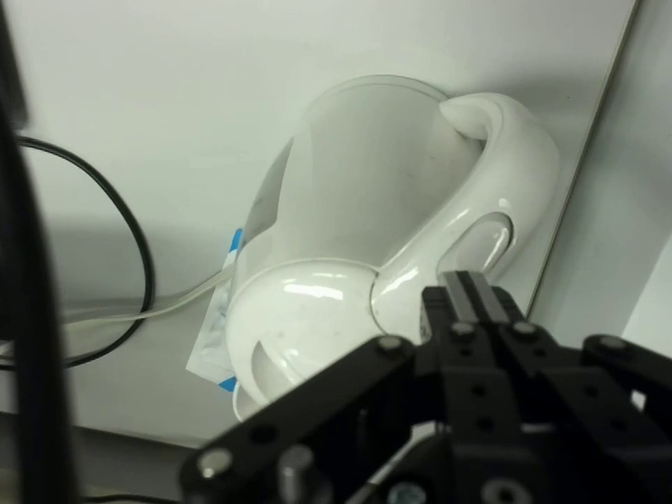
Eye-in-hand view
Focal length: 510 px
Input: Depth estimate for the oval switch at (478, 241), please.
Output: The camera is 17.9 cm from the oval switch at (478, 241).
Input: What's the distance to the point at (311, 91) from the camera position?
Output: Maybe 39.4 cm.
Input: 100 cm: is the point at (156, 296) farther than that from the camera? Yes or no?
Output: no
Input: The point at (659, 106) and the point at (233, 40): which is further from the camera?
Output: I'd go with the point at (233, 40).
